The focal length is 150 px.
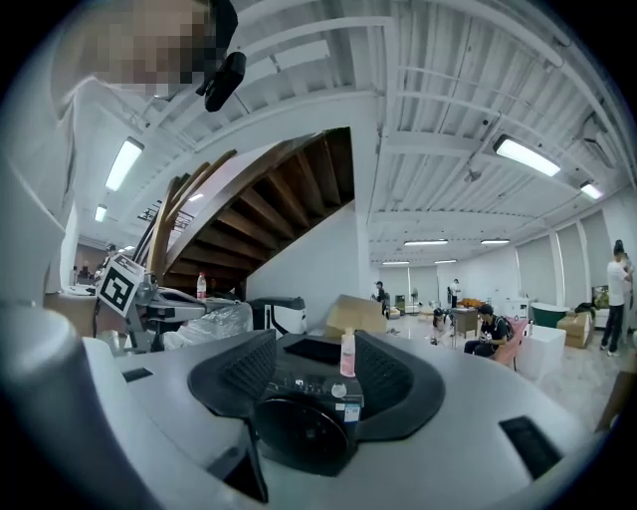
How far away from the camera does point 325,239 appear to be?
6.835 feet

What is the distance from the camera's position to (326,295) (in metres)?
1.984

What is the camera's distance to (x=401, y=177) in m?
1.652

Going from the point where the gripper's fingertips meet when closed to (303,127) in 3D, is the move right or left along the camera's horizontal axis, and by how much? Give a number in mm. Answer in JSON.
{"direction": "left", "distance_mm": 89}

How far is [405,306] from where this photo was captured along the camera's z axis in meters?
4.453

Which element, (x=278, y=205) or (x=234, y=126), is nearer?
(x=234, y=126)

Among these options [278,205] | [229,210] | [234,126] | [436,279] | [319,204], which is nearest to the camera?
[234,126]

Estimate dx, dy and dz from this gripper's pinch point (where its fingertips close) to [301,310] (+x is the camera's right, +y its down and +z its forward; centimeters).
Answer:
(-17.2, 59.3, 156.3)

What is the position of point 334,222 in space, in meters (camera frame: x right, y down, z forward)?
(0.261, -0.453, 2.098)

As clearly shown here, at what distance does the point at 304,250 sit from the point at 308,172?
1.081 meters

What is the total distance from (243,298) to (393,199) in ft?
9.346

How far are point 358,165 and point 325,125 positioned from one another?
0.528 metres

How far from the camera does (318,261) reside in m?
2.060

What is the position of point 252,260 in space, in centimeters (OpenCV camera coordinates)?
(-95.7, 9.1, 213.4)

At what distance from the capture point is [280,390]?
1.832 ft

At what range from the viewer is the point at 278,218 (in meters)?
1.623

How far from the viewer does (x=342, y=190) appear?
6.334 feet

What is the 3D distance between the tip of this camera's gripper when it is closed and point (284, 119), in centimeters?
122.6

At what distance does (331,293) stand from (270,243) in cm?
104.8

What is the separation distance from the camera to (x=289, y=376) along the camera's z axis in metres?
0.571

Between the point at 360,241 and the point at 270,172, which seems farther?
the point at 360,241

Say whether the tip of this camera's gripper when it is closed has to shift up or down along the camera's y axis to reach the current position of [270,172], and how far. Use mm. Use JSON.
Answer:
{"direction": "up", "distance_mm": 658}

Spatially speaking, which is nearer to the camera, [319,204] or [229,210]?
[229,210]

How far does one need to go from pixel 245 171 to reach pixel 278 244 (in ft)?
3.866

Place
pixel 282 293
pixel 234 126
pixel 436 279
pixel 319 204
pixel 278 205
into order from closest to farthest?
pixel 234 126 < pixel 278 205 < pixel 319 204 < pixel 282 293 < pixel 436 279

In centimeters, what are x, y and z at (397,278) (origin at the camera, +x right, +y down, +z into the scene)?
(275.3, 81.6, 470.6)

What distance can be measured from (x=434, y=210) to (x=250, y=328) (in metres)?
3.321
